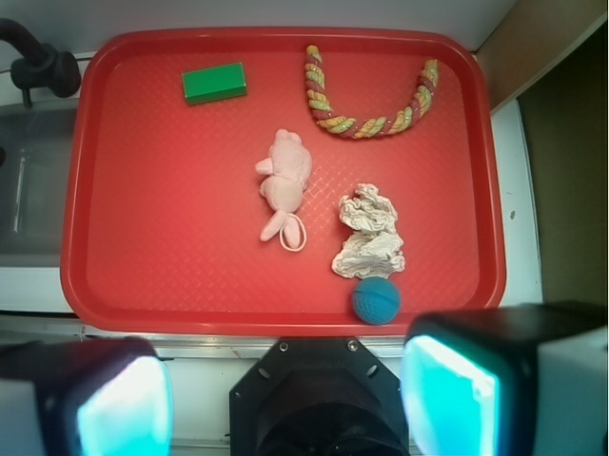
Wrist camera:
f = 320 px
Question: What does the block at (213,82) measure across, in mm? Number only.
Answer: 33

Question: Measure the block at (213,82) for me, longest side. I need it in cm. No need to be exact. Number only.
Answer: 6

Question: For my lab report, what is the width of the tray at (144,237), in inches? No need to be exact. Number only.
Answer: 16

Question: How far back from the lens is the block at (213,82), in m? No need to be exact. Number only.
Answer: 0.30

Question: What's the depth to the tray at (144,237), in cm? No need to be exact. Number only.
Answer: 29

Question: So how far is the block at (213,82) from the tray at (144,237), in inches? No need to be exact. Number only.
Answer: 6

